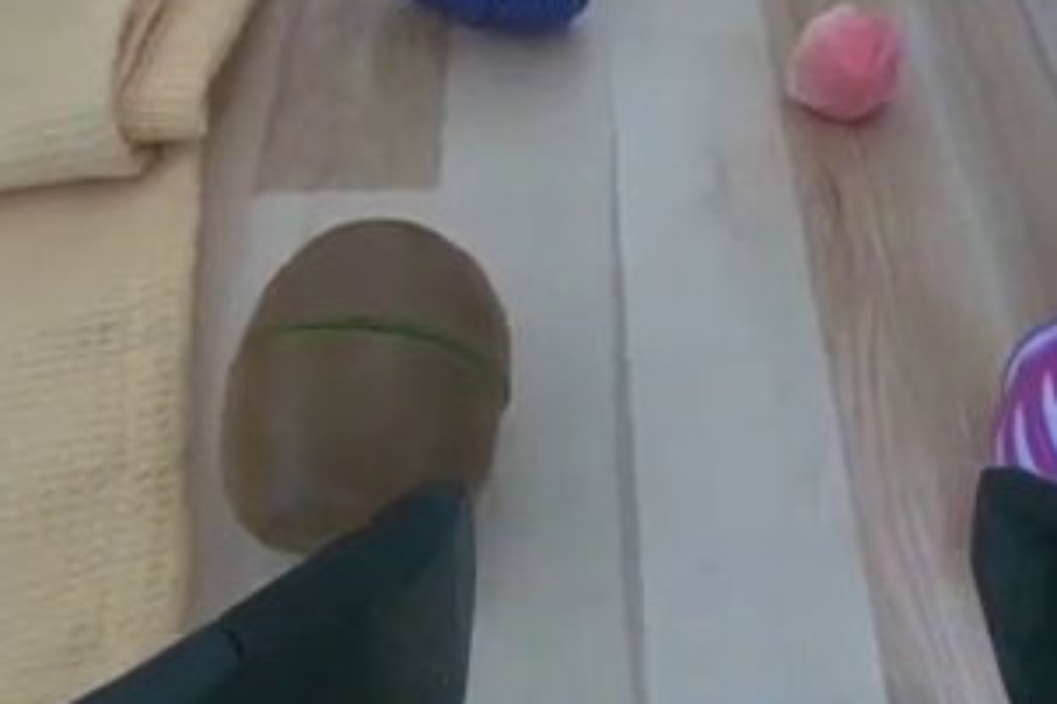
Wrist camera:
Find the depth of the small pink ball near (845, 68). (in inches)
11.1in

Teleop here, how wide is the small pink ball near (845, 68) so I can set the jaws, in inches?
1.0in

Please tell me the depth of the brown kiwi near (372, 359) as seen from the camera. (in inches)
7.7in

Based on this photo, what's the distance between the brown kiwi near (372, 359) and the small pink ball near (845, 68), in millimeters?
147mm

